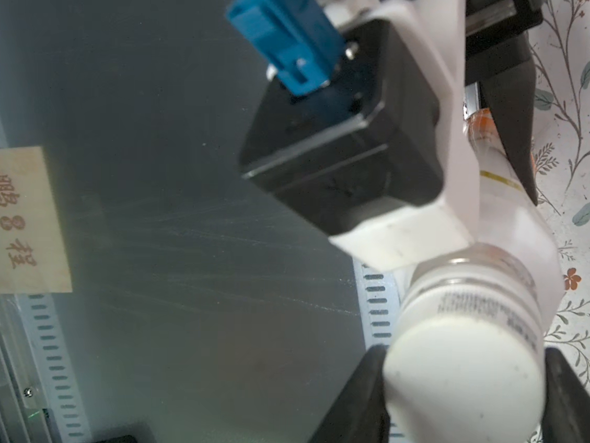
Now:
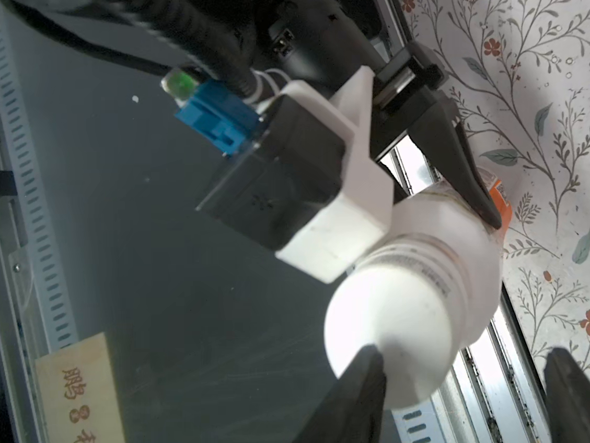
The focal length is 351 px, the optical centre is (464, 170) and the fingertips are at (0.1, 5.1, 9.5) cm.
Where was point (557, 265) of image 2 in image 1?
[556, 221]
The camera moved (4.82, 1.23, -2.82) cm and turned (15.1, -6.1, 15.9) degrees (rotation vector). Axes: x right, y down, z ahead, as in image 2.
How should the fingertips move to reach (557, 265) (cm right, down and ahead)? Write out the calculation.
Same point in image 1: (556, 221)
Lens distortion: small
Corrected for the turn = (556, 221) rotated by (-15.1, 6.1, -15.9) degrees = (630, 288)
Shift in x = 630 - 557 = 73 px
Pixels from centre = 630 - 464 = 166 px
Depth = (focal length * move right - pixels from centre * move ahead) / shift = (351 * 4.82 - 166 * (-2.82)) / 73 = (1691.82 - (-468.12)) / 73 = 2159.94 / 73 = 29.6 cm
Right of the camera: about 7.8 cm
Down from the camera: about 7.5 cm
From the fingertips = (right, down, depth) - fingertips = (7.8, 7.5, 29.6) - (0.1, 5.1, 9.5) = (7.7, 2.4, 20.1) cm
Would closing now pinch that exact spot? no
